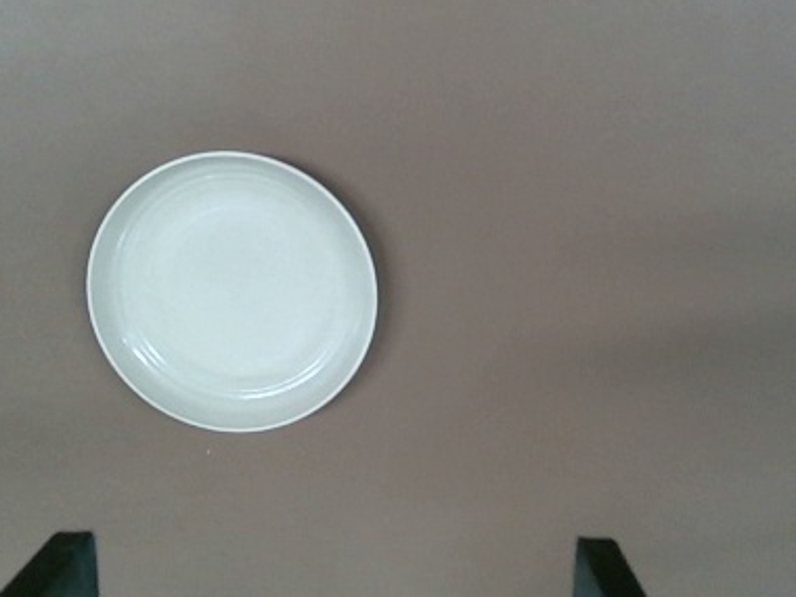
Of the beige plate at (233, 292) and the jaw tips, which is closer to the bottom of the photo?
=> The jaw tips are closer to the bottom edge than the beige plate at (233, 292).
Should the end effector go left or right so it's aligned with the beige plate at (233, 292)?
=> It's left for the beige plate at (233, 292).
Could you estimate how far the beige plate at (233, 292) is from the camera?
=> I'd estimate 23 inches.
